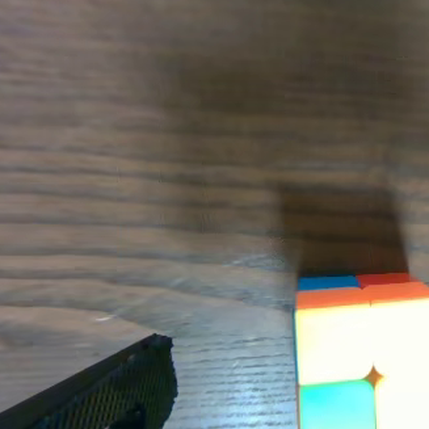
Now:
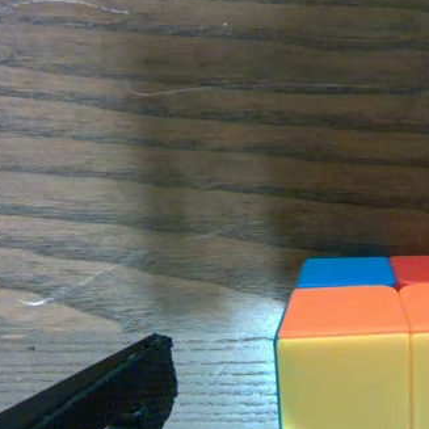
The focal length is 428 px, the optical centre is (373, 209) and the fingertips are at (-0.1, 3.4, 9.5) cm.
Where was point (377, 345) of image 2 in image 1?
[352, 311]
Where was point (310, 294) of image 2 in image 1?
[307, 293]
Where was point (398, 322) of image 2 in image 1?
[363, 300]
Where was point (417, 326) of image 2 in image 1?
[375, 300]
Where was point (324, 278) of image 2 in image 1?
[315, 286]
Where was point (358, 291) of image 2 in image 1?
[337, 290]
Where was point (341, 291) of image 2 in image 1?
[327, 291]
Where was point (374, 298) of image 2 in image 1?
[348, 292]
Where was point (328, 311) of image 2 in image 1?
[321, 299]
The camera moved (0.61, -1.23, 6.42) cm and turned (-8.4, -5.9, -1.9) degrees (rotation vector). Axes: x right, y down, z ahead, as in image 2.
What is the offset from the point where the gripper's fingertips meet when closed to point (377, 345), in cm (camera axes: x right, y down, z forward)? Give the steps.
Match in image 1: (352, 311)
Lens distortion: small
Corrected for the turn = (352, 311) rotated by (8.4, 5.9, 1.9) degrees = (394, 246)
Parallax in y = 246 − 345 = -99 px
Pixels from centre = 246 − 209 = 37 px
Depth = (focal length × move down − pixels from centre × move ahead) / parallax = (428 × (-1.23) − 37 × 6.42) / (-99) = (-526.44 − 237.54) / (-99) = -763.98 / (-99) = 7.7 cm
Right of the camera = (x − centre x) × depth / focal length = (377 − 373) × 7.7 / 428 = 0.1 cm
Down from the camera = (y − centre y) × depth / focal length = (345 − 209) × 7.7 / 428 = 2.4 cm
From the fingertips = (right, down, depth) − fingertips = (0.1, 2.4, 7.7) − (-0.1, 3.4, 9.5) = (0.2, -1.0, -1.8) cm
Is that point where the fingertips would close? maybe
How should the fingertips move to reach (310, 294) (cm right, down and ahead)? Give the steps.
Match in image 1: (307, 293)
Lens distortion: small
Corrected for the turn = (307, 293) rotated by (8.4, 5.9, 1.9) degrees = (351, 227)
Parallax in y = 227 − 294 = -67 px
Pixels from centre = 227 − 209 = 18 px
Depth = (focal length × move down − pixels from centre × move ahead) / parallax = (428 × (-1.23) − 18 × 6.42) / (-67) = (-526.44 − 115.56) / (-67) = -642 / (-67) = 9.6 cm
Right of the camera = (x − centre x) × depth / focal length = (310 − 373) × 9.6 / 428 = -1.4 cm
Down from the camera = (y − centre y) × depth / focal length = (294 − 209) × 9.6 / 428 = 1.9 cm
From the fingertips = (right, down, depth) − fingertips = (-1.4, 1.9, 9.6) − (-0.1, 3.4, 9.5) = (-1.3, -1.5, 0.1) cm
Is that point where the fingertips would close? maybe
